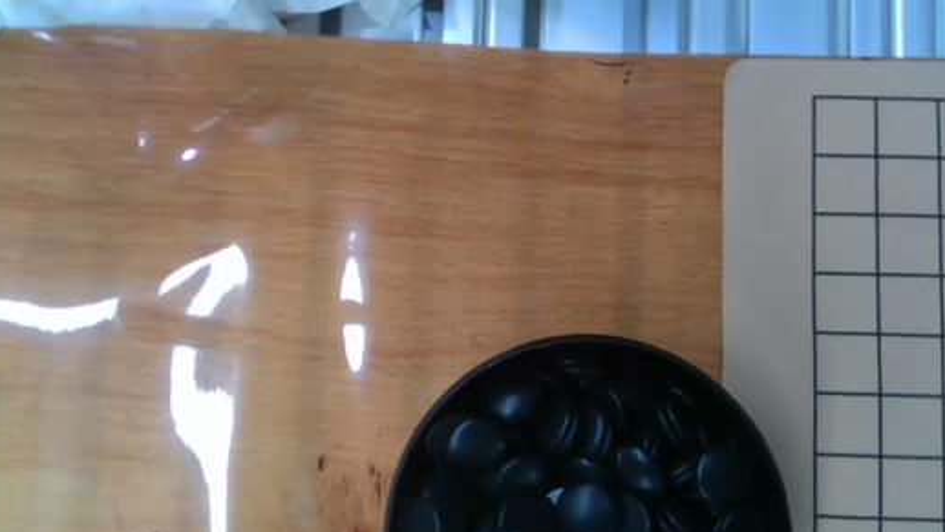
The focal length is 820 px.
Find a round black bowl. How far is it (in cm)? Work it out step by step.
Location: (573, 399)
Edges: (410, 442), (776, 471)
Span in the image = √((776 - 410)² + (471 - 442)²) = 367 px
Physical span ≈ 12.0 cm
Depth = focal length · physical span / span in the image = 820 · 12.0 / 367 = 26.8 cm
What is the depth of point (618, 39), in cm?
32.5
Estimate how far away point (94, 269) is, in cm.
31.3
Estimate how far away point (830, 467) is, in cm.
30.9
